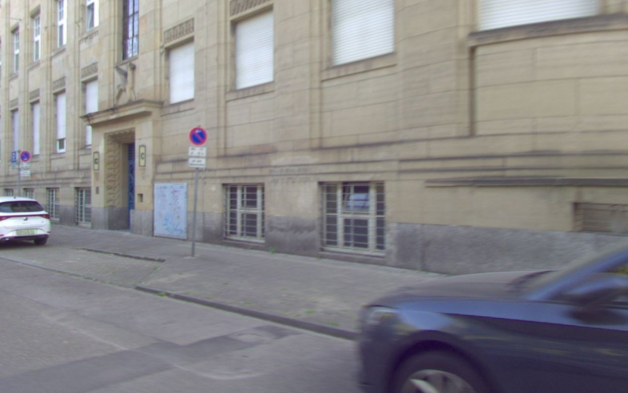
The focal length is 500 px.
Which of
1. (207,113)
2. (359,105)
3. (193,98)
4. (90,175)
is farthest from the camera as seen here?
(90,175)

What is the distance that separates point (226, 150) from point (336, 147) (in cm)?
387

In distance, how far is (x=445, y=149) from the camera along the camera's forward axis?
28.1ft

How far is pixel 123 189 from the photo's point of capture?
58.1ft

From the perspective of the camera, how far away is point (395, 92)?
9.37m

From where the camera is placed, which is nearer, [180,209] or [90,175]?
[180,209]

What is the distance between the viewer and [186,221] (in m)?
13.8

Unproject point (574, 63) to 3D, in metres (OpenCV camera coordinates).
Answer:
(3.87, -1.93, 7.65)

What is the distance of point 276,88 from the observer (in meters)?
11.5

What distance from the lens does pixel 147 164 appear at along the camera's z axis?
15.2m

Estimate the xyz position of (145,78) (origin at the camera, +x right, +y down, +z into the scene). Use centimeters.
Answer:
(-540, -366, 1566)

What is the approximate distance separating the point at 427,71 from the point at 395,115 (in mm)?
999

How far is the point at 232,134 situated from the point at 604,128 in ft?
27.1

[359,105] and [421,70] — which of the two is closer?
[421,70]

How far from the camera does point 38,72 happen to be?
2282 cm

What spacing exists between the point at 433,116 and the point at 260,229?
16.8 ft

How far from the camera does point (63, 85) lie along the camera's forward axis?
2098 cm

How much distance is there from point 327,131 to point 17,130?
2098 cm

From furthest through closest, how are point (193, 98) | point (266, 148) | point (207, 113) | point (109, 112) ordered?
point (109, 112), point (193, 98), point (207, 113), point (266, 148)

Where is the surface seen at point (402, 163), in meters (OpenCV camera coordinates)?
(1.59, -0.58, 9.09)

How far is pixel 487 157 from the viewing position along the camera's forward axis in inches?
320

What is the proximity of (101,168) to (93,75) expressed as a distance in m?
3.94

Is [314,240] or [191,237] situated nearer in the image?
[314,240]
